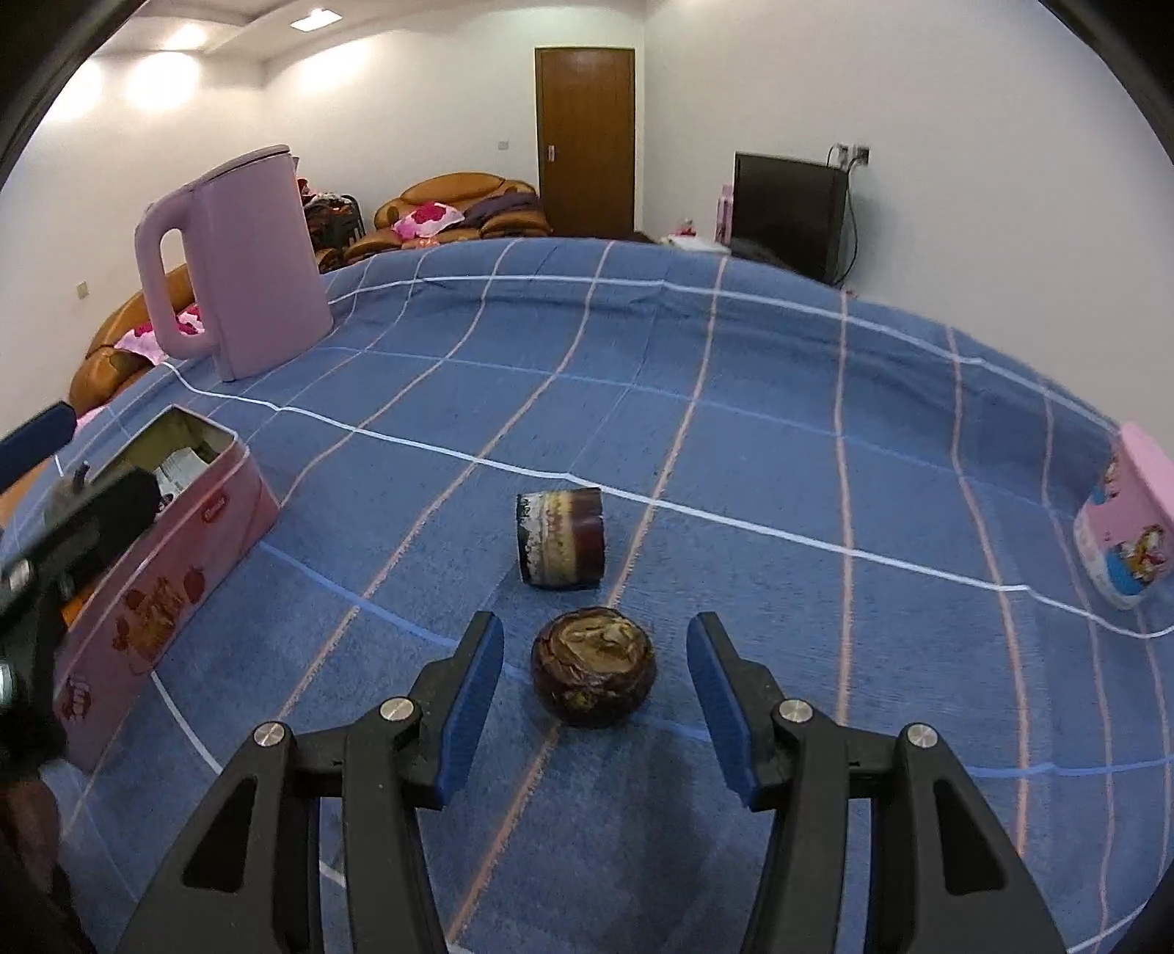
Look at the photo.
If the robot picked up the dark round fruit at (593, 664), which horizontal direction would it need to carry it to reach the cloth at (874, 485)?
Right

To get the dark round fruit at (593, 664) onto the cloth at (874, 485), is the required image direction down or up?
Up

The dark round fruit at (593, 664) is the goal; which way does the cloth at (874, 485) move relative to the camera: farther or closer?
Closer

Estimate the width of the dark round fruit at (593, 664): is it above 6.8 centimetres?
Nope

